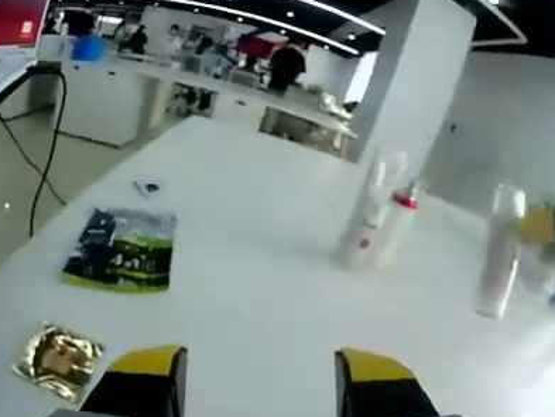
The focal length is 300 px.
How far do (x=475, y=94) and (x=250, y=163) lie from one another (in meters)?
3.342

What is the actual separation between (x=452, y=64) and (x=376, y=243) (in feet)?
9.247

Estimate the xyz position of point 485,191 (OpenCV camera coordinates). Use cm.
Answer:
(206.2, -17.8, 244.2)

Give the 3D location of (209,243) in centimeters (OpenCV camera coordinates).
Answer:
(-8.9, 4.7, 38.4)

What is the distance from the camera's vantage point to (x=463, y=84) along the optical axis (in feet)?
9.649

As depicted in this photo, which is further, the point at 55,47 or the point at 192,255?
the point at 55,47

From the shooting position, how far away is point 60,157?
1.972m

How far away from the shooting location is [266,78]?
434.2cm

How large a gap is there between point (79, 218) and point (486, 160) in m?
3.259

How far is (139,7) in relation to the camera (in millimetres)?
4288

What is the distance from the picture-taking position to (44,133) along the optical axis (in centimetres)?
224.1

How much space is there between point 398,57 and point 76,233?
282.5 cm

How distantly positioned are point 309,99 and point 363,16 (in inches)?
85.29

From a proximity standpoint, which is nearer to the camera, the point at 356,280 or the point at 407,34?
the point at 356,280

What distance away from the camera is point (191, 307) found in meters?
0.276

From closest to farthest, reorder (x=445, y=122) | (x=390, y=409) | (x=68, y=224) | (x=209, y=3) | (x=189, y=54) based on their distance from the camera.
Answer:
1. (x=390, y=409)
2. (x=68, y=224)
3. (x=445, y=122)
4. (x=189, y=54)
5. (x=209, y=3)

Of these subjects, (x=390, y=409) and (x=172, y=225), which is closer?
(x=390, y=409)

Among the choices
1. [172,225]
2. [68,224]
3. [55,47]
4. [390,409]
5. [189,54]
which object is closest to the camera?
[390,409]

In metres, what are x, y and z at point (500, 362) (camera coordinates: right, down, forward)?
(0.357, 0.238, 0.326)

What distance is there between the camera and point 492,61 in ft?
8.223

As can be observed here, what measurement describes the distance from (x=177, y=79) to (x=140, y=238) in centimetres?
244.2

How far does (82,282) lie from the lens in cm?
24.5

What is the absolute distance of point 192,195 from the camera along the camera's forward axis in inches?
19.21
